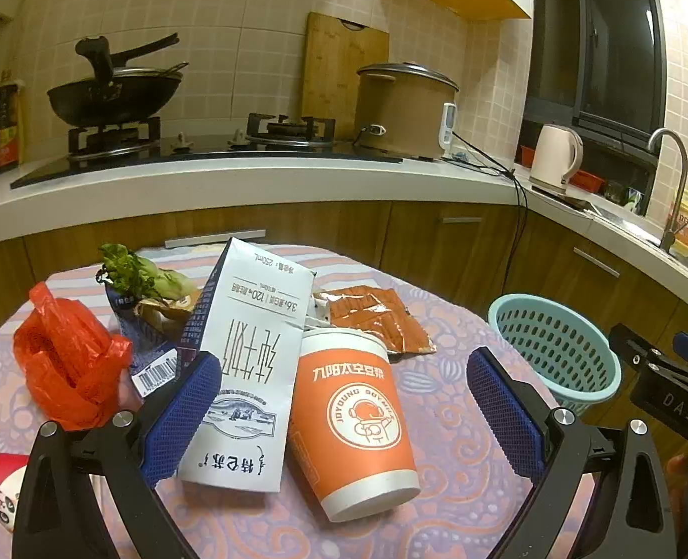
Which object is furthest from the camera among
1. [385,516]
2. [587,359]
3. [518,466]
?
[587,359]

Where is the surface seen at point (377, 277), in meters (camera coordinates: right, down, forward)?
(0.042, -0.003, 0.385)

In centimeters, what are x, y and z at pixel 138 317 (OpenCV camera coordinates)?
(-13.4, 2.6, 16.7)

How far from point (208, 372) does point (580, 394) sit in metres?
0.42

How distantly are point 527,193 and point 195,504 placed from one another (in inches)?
33.86

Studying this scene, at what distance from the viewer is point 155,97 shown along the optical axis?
0.43 metres

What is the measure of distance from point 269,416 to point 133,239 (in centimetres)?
32.6

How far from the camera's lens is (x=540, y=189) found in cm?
69.7

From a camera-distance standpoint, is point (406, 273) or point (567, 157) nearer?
point (406, 273)

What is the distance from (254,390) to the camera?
0.481 feet

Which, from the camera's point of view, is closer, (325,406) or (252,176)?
(325,406)

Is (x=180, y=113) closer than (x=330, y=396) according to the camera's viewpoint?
No

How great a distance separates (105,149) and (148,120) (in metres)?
0.12

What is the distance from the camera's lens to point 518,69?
0.97m

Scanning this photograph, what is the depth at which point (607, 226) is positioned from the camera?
1.678 feet

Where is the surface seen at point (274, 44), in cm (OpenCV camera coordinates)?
(-21.7, -72.2, 72.8)

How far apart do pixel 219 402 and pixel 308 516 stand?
87 mm

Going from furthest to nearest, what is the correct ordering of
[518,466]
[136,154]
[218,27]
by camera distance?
[218,27] > [136,154] > [518,466]

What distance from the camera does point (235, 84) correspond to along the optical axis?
0.75 m

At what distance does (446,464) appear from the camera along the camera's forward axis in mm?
177

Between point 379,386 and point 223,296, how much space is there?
0.11 metres

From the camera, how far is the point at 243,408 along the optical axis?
140 mm

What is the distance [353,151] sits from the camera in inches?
22.64
